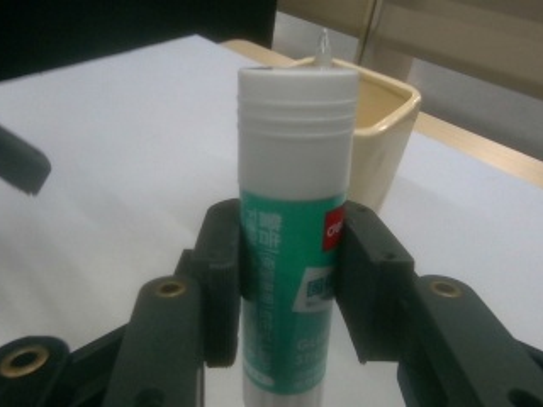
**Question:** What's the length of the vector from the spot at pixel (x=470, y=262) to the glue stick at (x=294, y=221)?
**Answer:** About 24.3 centimetres.

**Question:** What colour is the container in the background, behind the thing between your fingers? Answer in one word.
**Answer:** Cream

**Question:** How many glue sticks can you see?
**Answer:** There is one glue stick.

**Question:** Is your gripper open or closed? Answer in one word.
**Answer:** Closed

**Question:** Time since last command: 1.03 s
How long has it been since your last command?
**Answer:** 1.03 s

